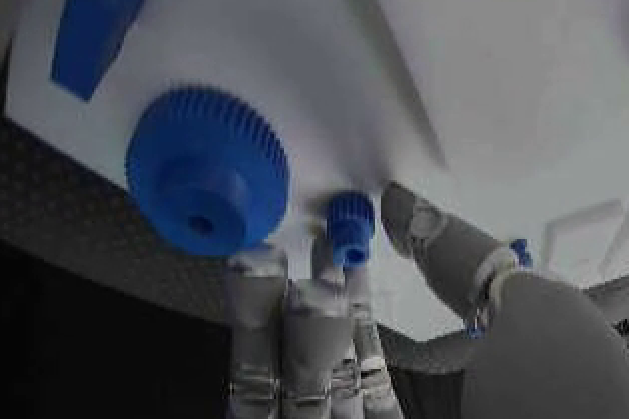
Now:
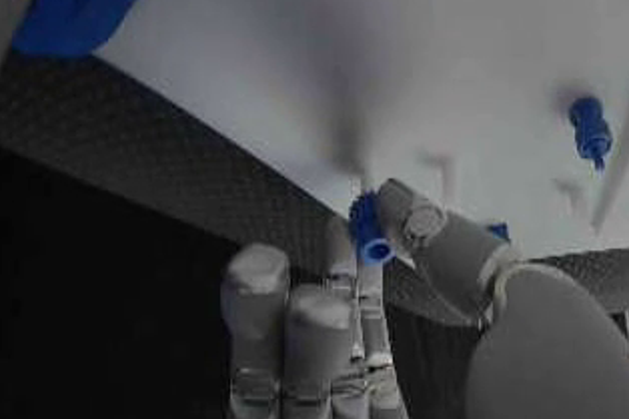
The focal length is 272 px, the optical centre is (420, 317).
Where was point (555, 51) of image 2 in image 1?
[496, 227]
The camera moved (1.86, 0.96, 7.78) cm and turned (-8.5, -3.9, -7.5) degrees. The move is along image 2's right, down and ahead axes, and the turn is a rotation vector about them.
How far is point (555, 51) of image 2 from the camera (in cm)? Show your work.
In image 1: (496, 227)
Lens distortion: too large to triangulate
Depth ≈ 6.3 cm
